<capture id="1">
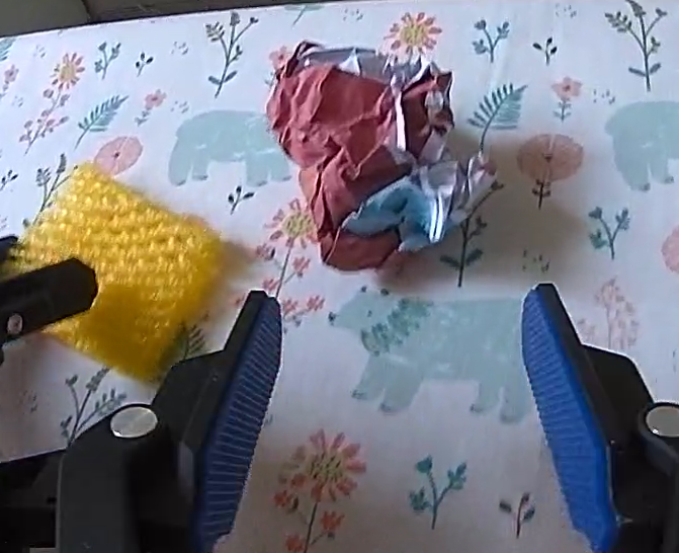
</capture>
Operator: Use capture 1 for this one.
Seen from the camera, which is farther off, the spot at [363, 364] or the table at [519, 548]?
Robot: The spot at [363, 364]
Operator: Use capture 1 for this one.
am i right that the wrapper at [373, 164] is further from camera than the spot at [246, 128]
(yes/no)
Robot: No
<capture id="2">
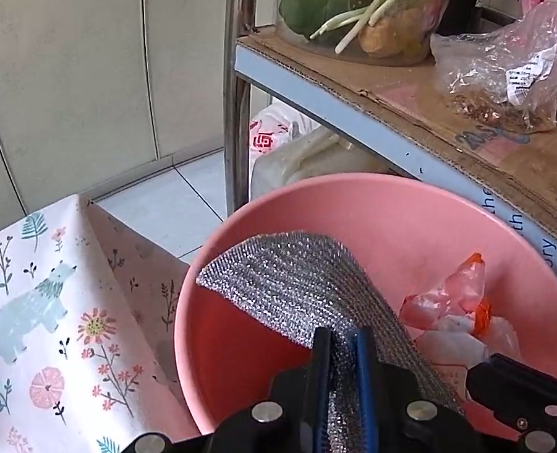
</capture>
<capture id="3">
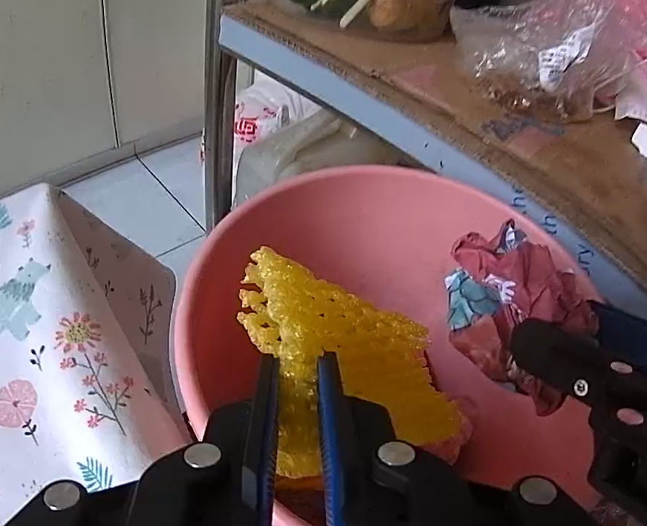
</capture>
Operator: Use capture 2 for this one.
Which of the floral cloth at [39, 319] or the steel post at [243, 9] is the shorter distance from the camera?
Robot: The floral cloth
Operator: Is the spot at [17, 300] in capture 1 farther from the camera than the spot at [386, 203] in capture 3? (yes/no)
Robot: No
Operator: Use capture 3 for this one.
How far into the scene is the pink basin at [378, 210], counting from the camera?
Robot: 11.2 inches
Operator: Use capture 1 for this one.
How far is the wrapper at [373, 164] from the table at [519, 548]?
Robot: 4.4 inches
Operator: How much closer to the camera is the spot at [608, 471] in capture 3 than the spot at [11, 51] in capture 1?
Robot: 8.6 inches
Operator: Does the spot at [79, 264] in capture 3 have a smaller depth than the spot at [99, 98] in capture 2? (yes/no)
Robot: Yes
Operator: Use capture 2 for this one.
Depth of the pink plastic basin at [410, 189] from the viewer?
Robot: 9.9 inches
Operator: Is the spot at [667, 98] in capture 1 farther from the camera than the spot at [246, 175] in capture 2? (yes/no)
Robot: No
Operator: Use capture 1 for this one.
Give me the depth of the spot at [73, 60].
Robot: 11.1 inches
